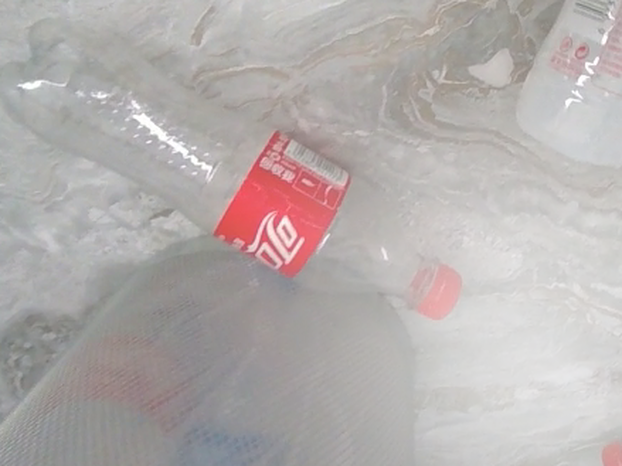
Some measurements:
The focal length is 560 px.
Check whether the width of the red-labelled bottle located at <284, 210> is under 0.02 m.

No.

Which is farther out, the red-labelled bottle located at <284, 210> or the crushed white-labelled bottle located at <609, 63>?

The red-labelled bottle.

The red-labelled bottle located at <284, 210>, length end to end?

0.237 m.

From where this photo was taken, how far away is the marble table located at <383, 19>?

0.270 m.

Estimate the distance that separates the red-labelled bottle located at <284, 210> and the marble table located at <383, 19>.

0.103 m.

